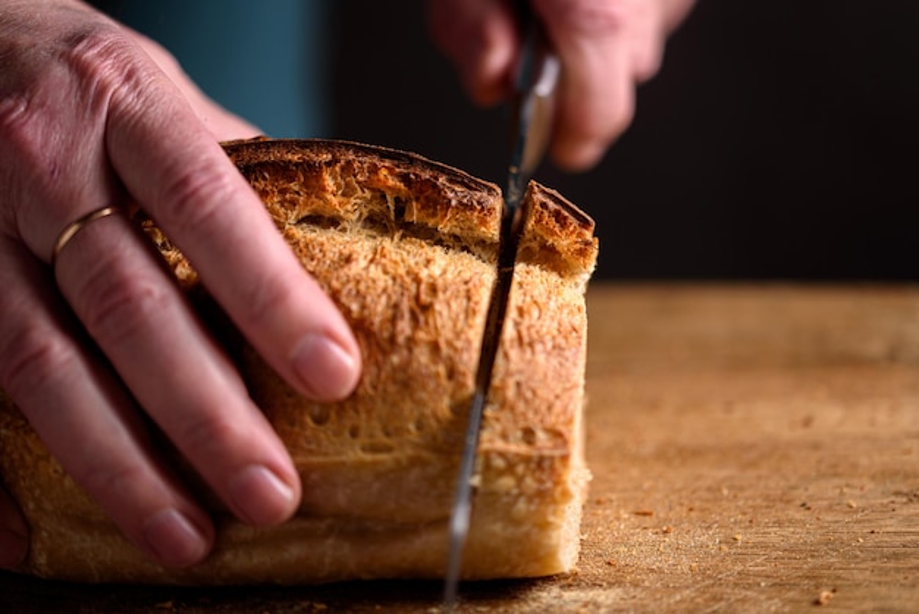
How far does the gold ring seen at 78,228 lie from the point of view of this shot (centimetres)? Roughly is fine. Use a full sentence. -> From the viewpoint of this photo, the gold ring seen at 78,228 is 36 cm away.
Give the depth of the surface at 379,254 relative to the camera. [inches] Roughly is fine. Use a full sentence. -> From the lens, the surface at 379,254 is about 15 in away.
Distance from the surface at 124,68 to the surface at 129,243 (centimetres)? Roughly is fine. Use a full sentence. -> The surface at 124,68 lies at a distance from the surface at 129,243 of about 4 cm.
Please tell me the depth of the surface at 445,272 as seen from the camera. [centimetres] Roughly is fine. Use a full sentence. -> Measured from the camera, the surface at 445,272 is 39 cm away.
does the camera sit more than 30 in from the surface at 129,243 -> no
